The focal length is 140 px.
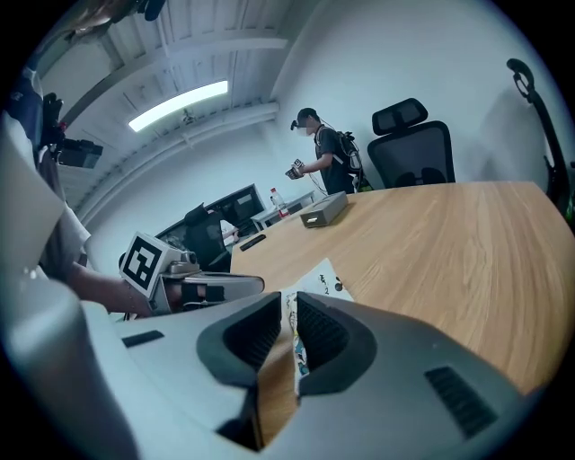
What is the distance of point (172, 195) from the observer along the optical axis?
220.4 cm

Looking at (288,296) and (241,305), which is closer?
(241,305)

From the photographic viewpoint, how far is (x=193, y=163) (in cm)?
226.0

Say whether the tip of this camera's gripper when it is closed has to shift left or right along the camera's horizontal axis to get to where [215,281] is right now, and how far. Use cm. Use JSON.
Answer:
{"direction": "left", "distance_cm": 8.4}

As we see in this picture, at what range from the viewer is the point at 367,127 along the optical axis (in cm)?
105.9

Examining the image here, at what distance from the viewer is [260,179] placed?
275.4 cm

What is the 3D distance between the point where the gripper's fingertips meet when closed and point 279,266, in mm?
278

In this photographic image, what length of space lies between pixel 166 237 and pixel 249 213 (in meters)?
1.823

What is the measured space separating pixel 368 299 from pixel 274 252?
0.363 metres

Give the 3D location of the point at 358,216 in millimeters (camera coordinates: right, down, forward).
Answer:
(252, -37, 449)

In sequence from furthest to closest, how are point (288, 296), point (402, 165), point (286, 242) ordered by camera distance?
1. point (402, 165)
2. point (286, 242)
3. point (288, 296)

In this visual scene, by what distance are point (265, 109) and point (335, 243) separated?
2.712 metres

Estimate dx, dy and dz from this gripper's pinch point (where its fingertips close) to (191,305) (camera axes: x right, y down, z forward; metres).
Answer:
(-0.115, 0.046, 0.032)

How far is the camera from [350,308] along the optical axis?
7.1 centimetres

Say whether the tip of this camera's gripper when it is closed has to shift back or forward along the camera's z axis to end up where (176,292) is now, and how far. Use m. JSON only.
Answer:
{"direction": "forward", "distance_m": 0.026}

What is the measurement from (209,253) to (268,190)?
194.2 cm

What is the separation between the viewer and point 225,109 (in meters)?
2.087

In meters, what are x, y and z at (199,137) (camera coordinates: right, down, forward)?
(-1.464, -1.509, 1.788)

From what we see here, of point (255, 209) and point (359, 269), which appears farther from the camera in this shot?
point (255, 209)

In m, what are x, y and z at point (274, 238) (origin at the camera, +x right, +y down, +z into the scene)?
(-0.064, 0.054, 0.650)

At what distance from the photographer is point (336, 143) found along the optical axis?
1011 millimetres

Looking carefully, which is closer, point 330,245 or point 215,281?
point 215,281

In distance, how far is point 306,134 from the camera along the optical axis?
1.123 metres

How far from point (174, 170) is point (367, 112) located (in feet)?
10.684

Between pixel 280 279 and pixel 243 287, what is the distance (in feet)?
0.532

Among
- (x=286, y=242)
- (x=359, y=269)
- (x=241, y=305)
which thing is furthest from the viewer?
(x=286, y=242)

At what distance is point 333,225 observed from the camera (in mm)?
484
